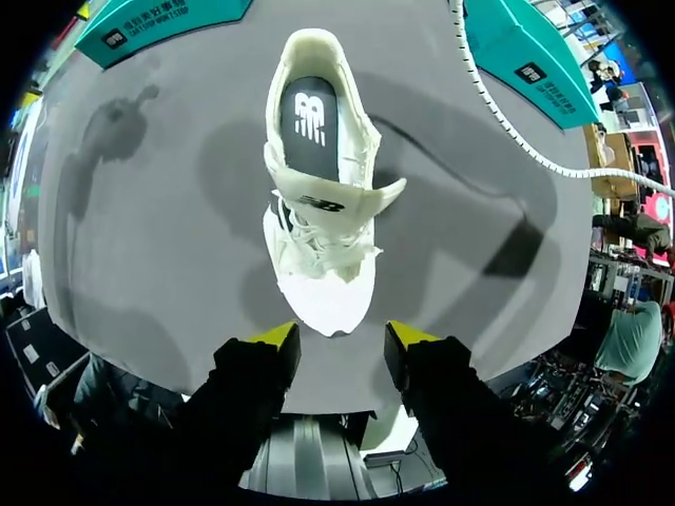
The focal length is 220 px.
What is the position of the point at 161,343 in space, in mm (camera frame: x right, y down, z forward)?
(-270, 151, 228)

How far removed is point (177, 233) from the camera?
0.731ft

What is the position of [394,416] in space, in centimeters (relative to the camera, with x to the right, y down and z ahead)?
(17.5, 58.1, 56.3)

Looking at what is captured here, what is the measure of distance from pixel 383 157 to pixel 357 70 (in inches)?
5.24

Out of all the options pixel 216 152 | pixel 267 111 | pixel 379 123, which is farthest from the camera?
pixel 379 123

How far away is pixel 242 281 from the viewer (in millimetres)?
241

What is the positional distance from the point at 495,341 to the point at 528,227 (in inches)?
8.68

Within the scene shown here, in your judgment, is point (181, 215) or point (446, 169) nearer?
point (181, 215)

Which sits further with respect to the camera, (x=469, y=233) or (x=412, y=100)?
(x=469, y=233)

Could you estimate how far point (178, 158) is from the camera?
213 millimetres

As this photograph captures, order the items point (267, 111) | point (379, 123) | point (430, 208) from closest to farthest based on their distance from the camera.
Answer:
point (267, 111)
point (379, 123)
point (430, 208)

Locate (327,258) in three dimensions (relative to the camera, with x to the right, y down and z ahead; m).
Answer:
(-0.012, 0.013, 0.185)

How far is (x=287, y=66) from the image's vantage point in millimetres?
143

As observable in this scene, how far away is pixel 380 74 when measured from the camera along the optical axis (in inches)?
9.38

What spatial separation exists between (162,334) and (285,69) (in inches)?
14.31

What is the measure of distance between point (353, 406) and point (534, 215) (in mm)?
462

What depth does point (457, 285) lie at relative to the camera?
11.28 inches

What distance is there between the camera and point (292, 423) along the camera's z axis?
488 mm

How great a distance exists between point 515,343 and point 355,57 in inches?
23.35

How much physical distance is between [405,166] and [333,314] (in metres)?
0.191

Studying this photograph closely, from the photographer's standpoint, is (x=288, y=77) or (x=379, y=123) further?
(x=379, y=123)

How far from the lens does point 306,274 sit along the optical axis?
19.6cm

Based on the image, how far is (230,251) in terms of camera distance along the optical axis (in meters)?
0.236
